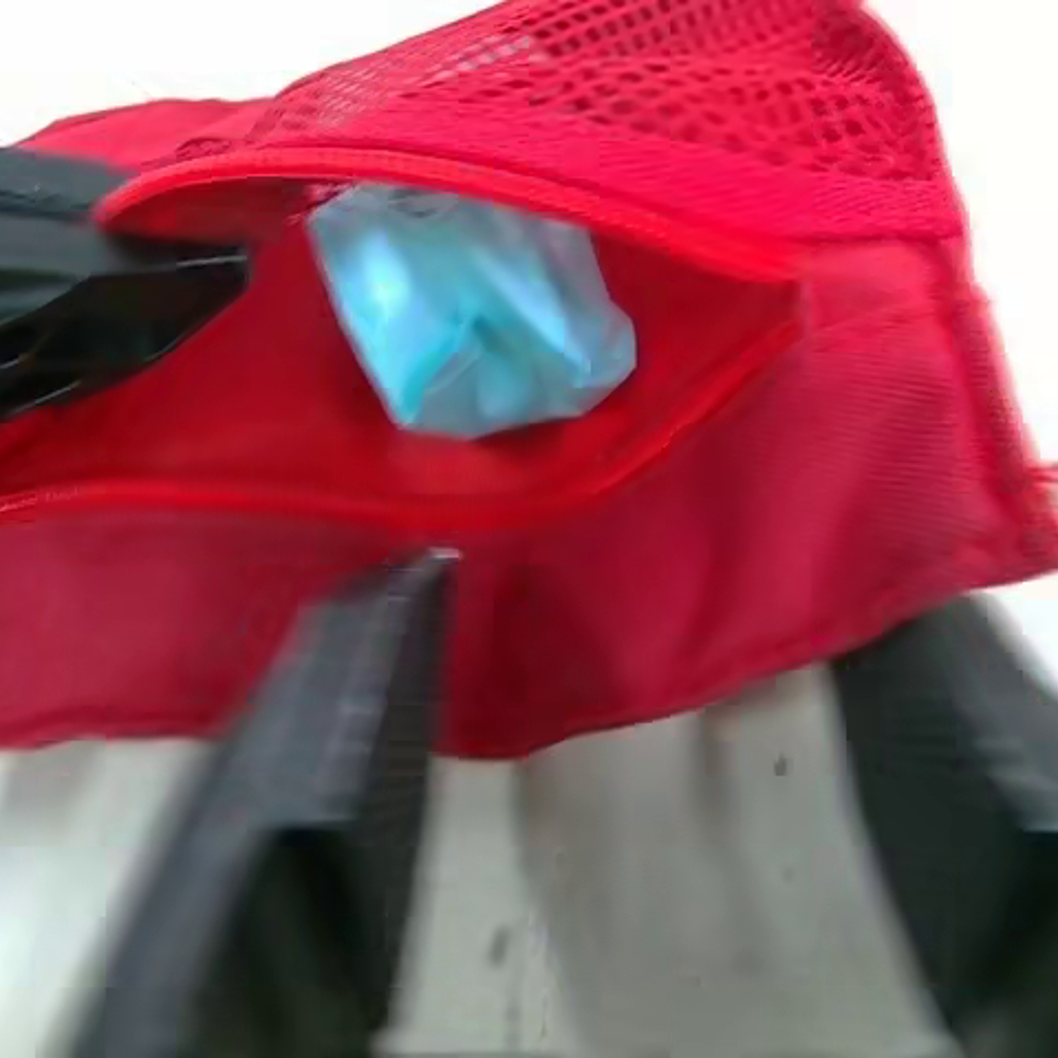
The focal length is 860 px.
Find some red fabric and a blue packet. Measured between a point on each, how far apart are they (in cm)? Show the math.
Red fabric: pixel (805, 472), depth ≈ 8.5 cm
Blue packet: pixel (481, 320), depth ≈ 11.6 cm
Gap across the image ≈ 4.1 cm
Depth gap = 11.6 − 8.5 = 3.1 cm
Total distance = √(gap across the image² + depth gap²) = √(4.1² + 3.1²) = 5.1 cm
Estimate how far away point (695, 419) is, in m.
0.104
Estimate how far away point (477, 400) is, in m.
0.122
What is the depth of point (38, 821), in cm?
11.9
